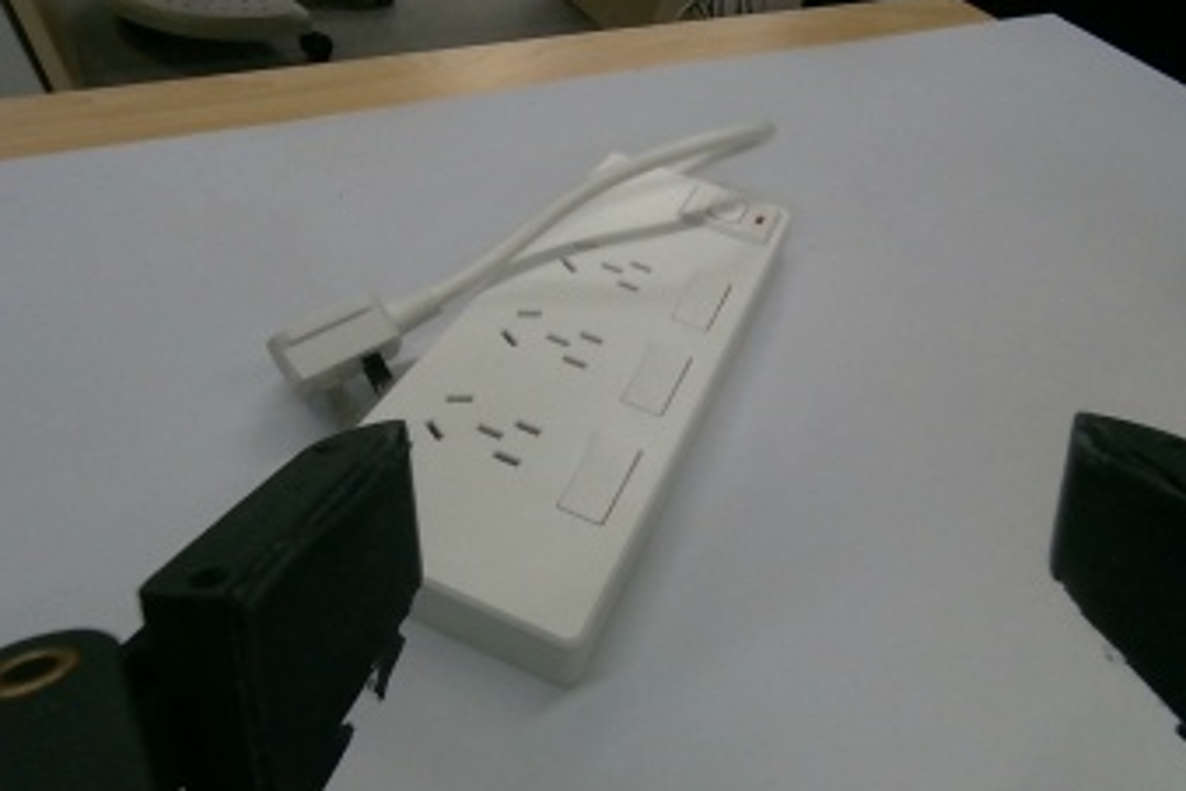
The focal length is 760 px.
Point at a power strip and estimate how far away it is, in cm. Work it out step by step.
Position in the image: (547, 400)
Edges: (440, 340), (681, 452)
Size in the image = √((681 - 440)² + (452 - 340)²) = 266 px
Physical size ≈ 8.5 cm
Distance from the camera = focal length × physical size / size in the image = 760 × 8.5 / 266 = 24.3 cm
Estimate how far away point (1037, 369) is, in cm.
31.1
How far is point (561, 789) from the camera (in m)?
0.181
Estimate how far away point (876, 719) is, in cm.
20.3
